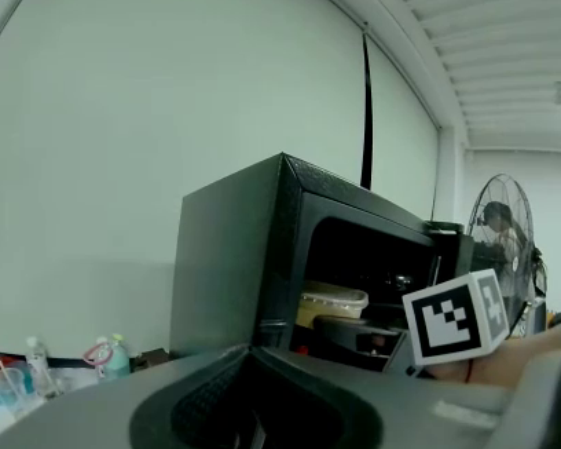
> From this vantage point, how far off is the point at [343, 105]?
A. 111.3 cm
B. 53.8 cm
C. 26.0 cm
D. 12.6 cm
A
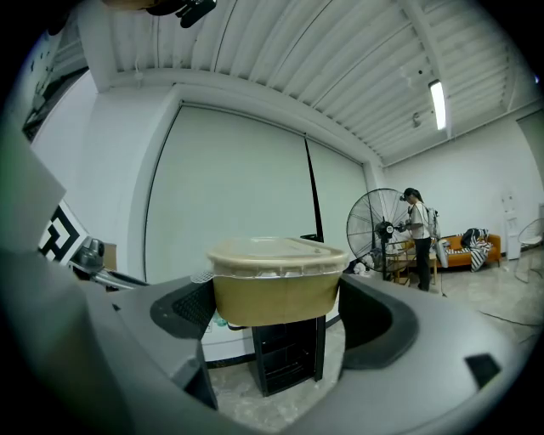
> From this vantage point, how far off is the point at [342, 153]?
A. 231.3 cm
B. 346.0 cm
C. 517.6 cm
A
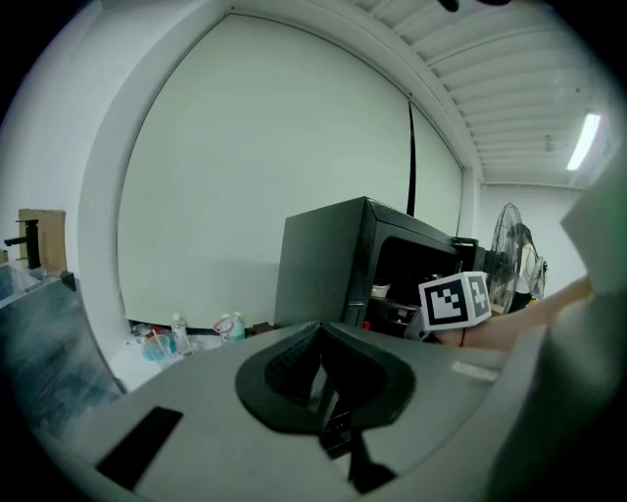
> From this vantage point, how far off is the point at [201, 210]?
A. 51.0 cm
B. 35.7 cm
A
